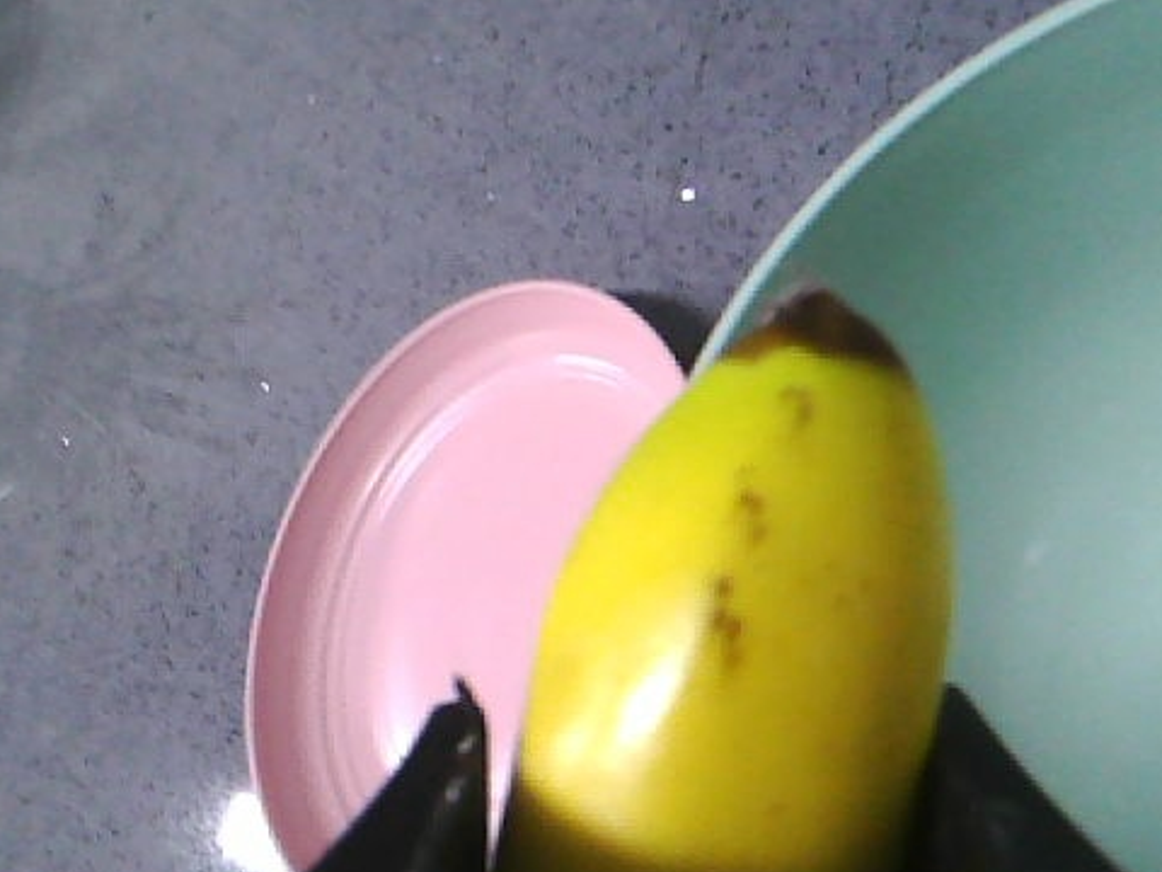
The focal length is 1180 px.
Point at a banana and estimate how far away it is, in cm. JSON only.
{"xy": [737, 681], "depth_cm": 8.5}
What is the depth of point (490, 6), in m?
0.50
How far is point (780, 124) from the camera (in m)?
0.36
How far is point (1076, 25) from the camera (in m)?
0.19
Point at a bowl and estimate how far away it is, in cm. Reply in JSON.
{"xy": [1129, 238], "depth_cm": 21.5}
